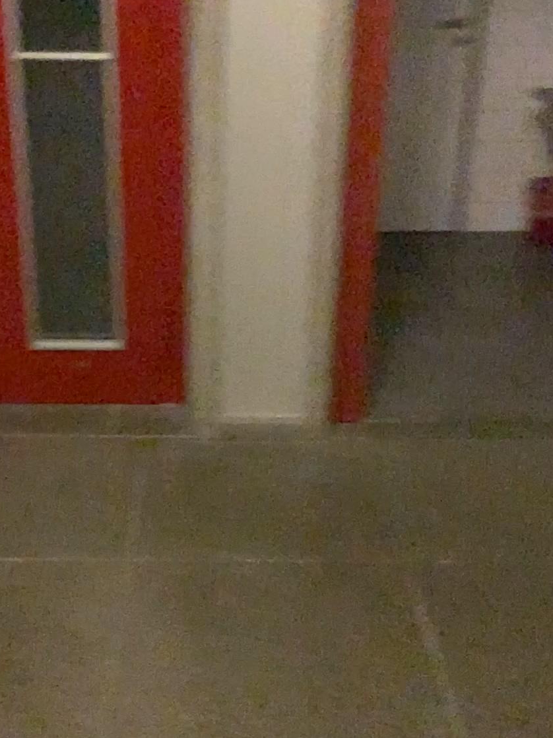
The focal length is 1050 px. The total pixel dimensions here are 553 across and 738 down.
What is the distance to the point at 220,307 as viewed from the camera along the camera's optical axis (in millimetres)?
3011

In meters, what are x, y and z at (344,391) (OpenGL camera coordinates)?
(0.21, -0.07, -3.24)

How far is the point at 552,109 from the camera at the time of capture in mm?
4628

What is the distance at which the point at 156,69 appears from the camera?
2.96 metres

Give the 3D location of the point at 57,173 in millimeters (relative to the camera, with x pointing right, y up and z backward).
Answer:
(-654, 583, -3099)

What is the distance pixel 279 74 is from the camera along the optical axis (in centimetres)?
279

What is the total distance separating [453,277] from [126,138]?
2056 millimetres

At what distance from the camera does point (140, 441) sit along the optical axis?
3.08m

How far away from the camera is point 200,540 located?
2.60 meters

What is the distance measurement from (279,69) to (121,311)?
923 millimetres

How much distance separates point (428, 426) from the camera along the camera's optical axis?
3229mm

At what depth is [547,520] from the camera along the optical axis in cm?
274

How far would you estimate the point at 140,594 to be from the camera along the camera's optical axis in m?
2.37

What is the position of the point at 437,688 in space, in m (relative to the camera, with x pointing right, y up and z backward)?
(0.32, -0.64, -2.11)

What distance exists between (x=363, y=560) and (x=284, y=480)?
1.40 feet
